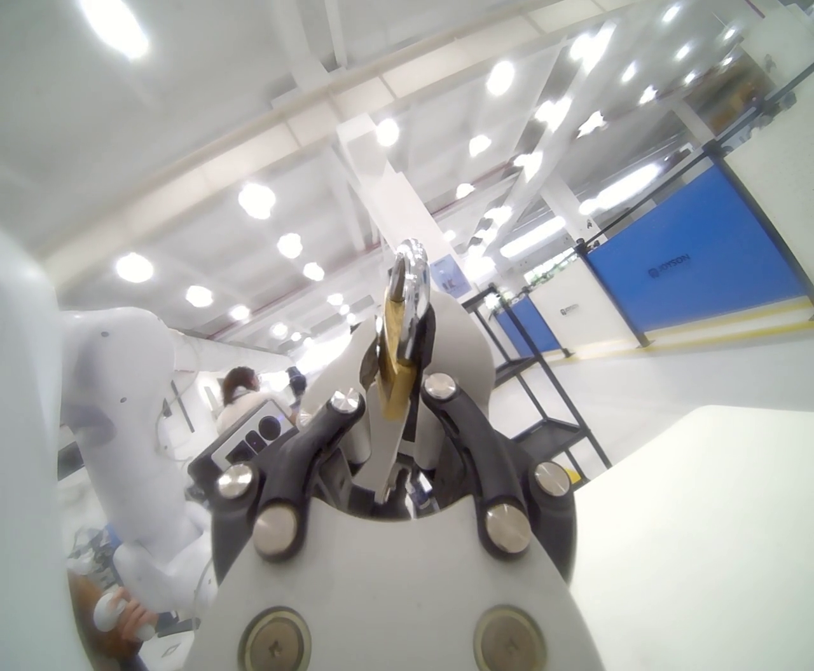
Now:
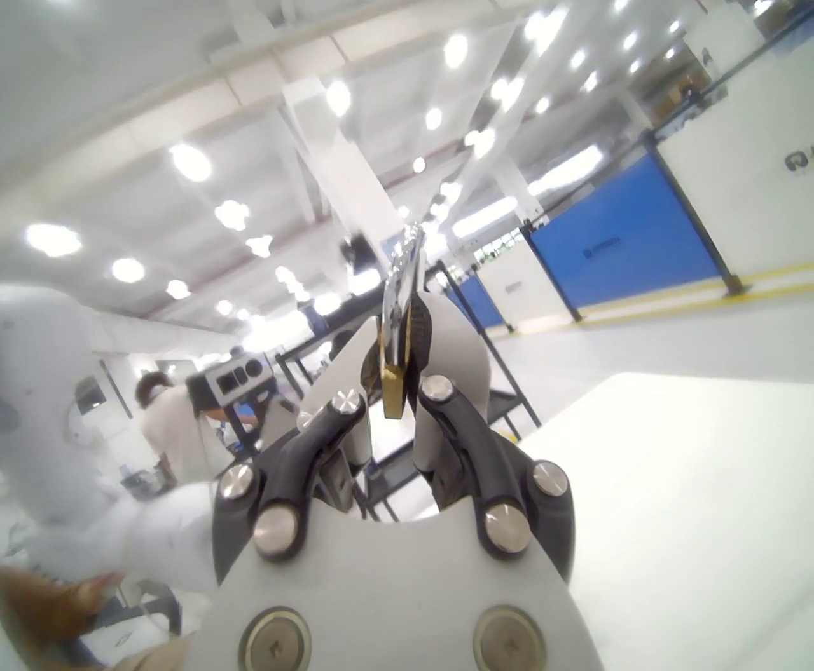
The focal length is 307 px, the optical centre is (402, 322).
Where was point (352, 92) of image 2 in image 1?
[400, 126]
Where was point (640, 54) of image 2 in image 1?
[695, 64]
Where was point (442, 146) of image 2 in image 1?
[488, 170]
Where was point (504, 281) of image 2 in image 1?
[559, 304]
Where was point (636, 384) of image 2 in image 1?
[726, 423]
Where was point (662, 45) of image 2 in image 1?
[719, 53]
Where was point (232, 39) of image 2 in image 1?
[291, 86]
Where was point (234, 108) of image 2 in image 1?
[294, 149]
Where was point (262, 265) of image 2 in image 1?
[315, 290]
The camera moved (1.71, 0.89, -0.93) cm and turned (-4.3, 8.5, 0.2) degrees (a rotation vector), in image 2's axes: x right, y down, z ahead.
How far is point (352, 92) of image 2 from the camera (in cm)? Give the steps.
Same point in image 1: (400, 126)
Lens distortion: small
Corrected for the turn = (400, 126) rotated by (4.3, -8.5, -0.2) degrees = (352, 89)
Disparity in y = 89 - 92 = -3 px, too small to triangulate
Estimated depth ≈ 294.6 cm
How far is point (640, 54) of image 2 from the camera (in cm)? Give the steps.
Same point in image 1: (695, 64)
Lens distortion: too large to triangulate
Estimated depth ≈ 407.7 cm
